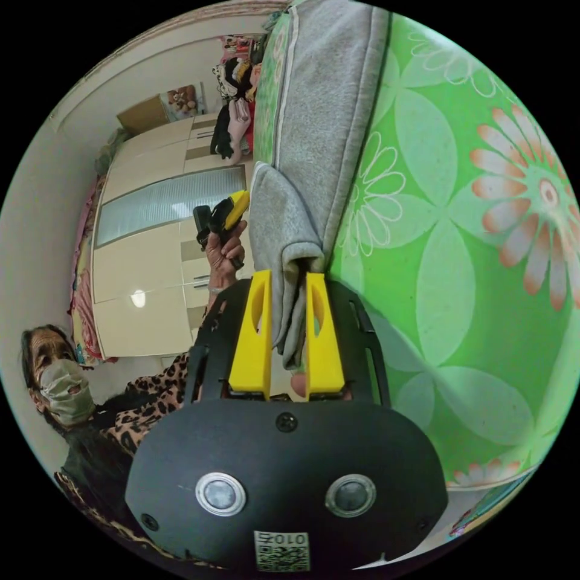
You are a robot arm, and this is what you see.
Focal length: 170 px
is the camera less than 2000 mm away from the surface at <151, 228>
Yes
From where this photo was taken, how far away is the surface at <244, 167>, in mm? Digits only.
1229
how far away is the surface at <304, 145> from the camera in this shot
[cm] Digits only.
17.2
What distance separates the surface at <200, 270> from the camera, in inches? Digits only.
46.7
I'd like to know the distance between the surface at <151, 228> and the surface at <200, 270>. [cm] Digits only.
62.5
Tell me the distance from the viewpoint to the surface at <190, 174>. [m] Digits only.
1.132
